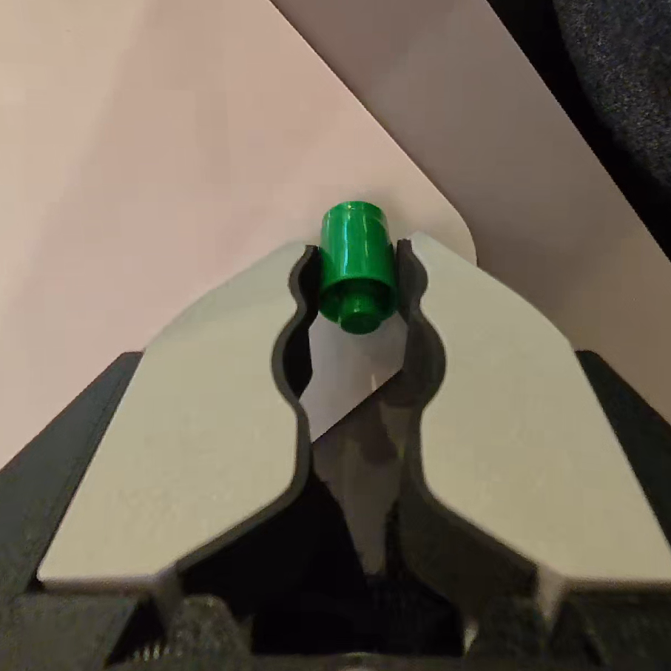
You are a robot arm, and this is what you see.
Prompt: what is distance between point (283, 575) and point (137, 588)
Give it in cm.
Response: 1.8 centimetres.

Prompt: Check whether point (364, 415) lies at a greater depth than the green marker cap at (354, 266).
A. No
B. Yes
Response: B

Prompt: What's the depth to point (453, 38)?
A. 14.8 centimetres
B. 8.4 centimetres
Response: A

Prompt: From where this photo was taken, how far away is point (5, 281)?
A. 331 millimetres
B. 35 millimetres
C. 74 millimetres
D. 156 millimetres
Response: D

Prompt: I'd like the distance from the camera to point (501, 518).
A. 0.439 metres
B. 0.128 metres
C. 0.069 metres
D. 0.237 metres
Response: C

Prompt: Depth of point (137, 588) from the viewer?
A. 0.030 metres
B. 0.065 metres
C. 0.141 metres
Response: B

